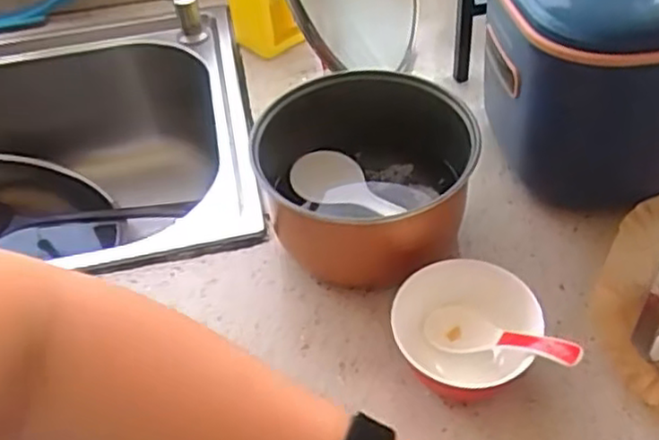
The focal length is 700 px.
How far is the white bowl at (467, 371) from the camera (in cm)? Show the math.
Edge pixels: (391, 330), (545, 330)
Actual size across the view ≈ 12.0 cm
Apparent size = 545 − 391 = 154 px
Distance = focal length × actual size ÷ apparent size = 700 × 12.0 ÷ 154 = 54.5 cm
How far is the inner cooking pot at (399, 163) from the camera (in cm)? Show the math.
Edge pixels: (250, 157), (480, 157)
Actual size across the view ≈ 21.2 cm
Apparent size = 480 − 250 = 230 px
Distance = focal length × actual size ÷ apparent size = 700 × 21.2 ÷ 230 = 64.5 cm
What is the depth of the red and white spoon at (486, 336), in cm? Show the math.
Edge pixels: (424, 329), (581, 347)
Actual size across the view ≈ 12.1 cm
Apparent size = √((581 − 424)² + (347 − 329)²) = 158 px
Distance = focal length × actual size ÷ apparent size = 700 × 12.1 ÷ 158 = 53.6 cm
